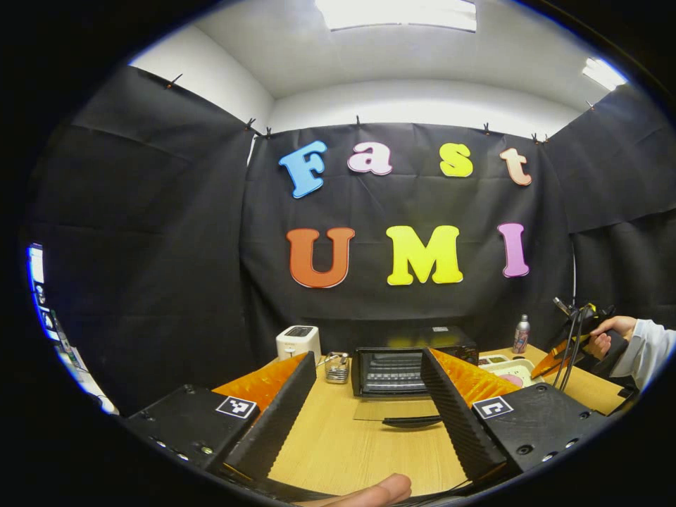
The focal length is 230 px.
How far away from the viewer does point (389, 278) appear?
912 millimetres

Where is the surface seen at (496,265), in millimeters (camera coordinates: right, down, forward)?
(700, 57, 820)

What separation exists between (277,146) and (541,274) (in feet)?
5.108

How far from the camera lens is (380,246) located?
0.941 meters

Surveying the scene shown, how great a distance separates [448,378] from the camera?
0.295ft

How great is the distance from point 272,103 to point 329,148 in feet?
3.614

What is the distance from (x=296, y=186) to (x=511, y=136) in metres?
1.344

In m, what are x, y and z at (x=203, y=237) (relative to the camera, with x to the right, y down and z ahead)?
(-0.561, -0.076, 0.815)

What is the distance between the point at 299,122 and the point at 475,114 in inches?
49.32

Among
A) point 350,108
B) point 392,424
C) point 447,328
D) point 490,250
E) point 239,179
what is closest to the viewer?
point 392,424

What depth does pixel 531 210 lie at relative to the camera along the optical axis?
0.799m

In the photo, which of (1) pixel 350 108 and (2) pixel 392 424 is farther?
(1) pixel 350 108

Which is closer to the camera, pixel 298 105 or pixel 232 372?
pixel 232 372

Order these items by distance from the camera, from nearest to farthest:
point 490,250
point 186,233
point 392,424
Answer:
point 392,424 < point 186,233 < point 490,250

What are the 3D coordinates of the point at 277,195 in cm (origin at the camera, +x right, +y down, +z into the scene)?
(-29.8, -31.6, 103.5)

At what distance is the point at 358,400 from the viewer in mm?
492

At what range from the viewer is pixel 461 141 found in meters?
0.972

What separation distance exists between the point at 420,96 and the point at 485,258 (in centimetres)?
139.4

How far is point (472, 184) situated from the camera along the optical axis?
92.6 cm

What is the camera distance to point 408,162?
38.76 inches

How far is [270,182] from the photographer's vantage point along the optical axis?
1040 mm

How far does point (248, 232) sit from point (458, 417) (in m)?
1.064

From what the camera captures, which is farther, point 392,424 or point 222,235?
point 222,235
